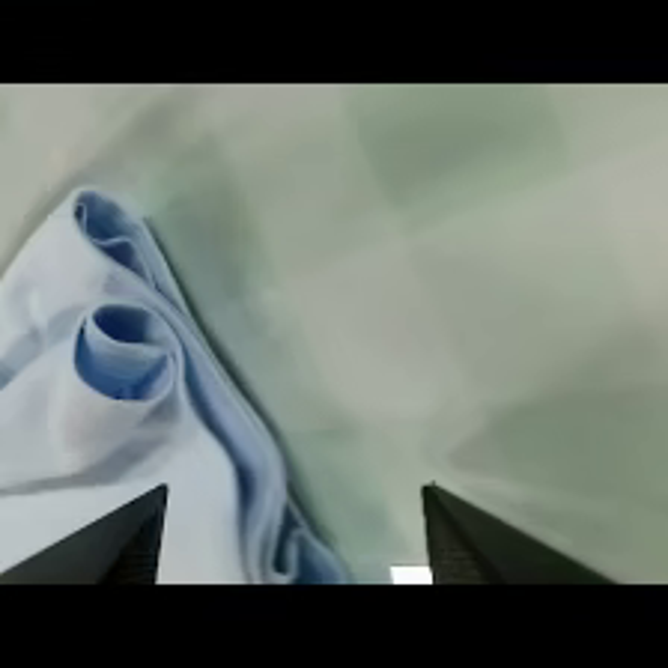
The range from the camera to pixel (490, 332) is 6.3 in.
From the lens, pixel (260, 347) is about 8.4 in away.
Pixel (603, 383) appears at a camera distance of 5.9 in.
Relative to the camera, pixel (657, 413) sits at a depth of 5.7 in.
